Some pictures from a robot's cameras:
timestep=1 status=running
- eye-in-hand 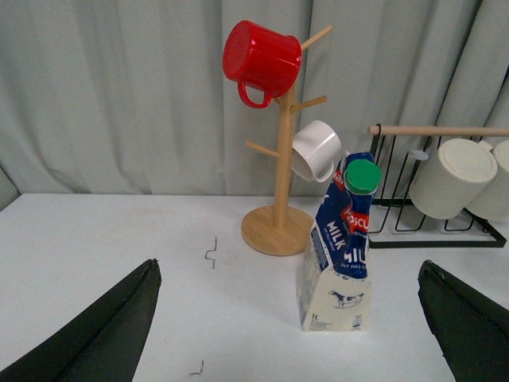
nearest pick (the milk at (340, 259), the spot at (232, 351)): The milk at (340, 259)
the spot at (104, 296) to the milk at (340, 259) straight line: 26.1 centimetres
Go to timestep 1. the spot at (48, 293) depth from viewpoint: 42.4 centimetres
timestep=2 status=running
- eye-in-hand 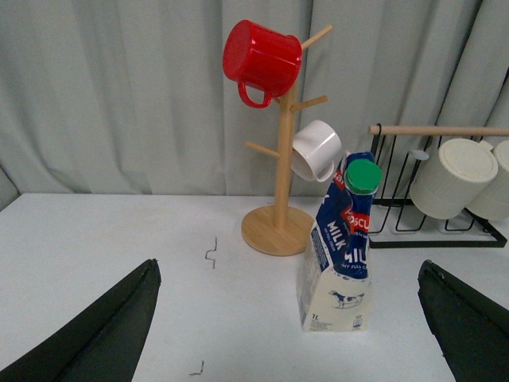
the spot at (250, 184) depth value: 61.2 centimetres
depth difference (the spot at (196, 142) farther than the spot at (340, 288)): 23.0 centimetres
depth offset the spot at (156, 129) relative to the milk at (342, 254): 22.1 centimetres
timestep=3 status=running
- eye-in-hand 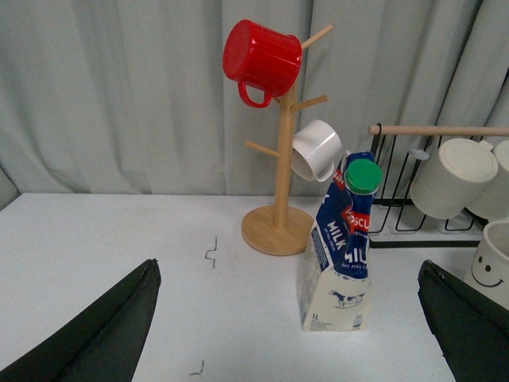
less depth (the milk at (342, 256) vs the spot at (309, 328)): The milk at (342, 256)
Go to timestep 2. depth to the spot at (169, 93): 49.5 centimetres
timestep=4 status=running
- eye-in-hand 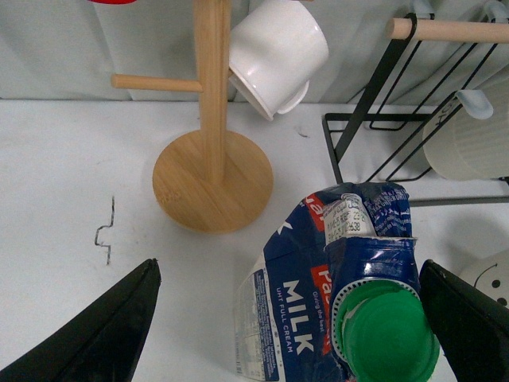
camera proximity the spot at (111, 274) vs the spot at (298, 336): The spot at (298, 336)
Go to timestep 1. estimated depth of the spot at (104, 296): 8.0 centimetres
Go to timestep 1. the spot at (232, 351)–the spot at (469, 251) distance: 41.3 centimetres
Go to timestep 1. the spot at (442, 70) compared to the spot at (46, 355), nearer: The spot at (46, 355)
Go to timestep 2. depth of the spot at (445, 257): 49.4 centimetres
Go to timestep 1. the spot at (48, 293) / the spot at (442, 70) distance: 65.4 centimetres
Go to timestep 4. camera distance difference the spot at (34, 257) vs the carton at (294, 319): 12.1 centimetres
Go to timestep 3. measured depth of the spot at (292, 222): 54.1 centimetres
